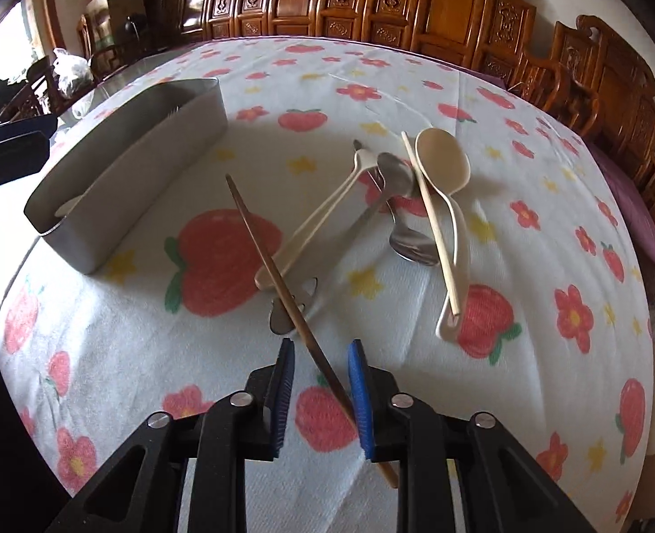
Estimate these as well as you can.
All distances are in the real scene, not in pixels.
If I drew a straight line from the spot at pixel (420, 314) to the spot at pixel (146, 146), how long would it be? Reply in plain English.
Best guess: 21.9 cm.
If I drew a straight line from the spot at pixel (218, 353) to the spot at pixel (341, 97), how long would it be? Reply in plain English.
Best guess: 30.1 cm.
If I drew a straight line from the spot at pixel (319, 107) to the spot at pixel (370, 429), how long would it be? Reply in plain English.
Best guess: 29.8 cm.
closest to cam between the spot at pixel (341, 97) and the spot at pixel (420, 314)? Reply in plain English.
Looks like the spot at pixel (420, 314).
